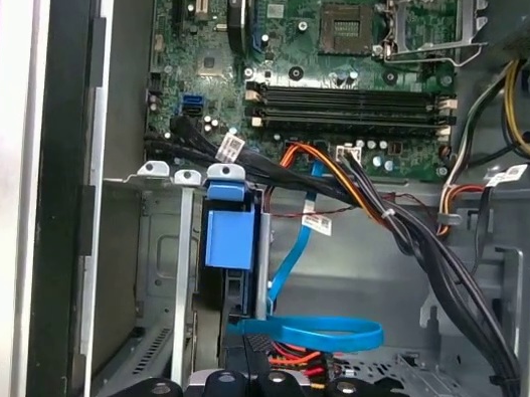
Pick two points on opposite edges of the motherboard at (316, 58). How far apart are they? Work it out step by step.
Physical size ≈ 24.2 cm
Endpoints: (153, 45), (455, 69)
Size in pixels = √((455 - 153)² + (69 - 45)²) = 303 px
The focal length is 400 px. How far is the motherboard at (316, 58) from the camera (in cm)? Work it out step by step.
Distance from the camera = focal length · physical size / size in pixels = 400 · 24.2 / 303 = 31.9 cm
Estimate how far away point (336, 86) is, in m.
0.321
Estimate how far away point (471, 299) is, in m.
0.226
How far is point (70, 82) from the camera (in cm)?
17.4
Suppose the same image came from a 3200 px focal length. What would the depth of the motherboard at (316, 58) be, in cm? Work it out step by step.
Distance from the camera = focal length · physical size / size in pixels = 3200 · 24.2 / 303 = 255.6 cm
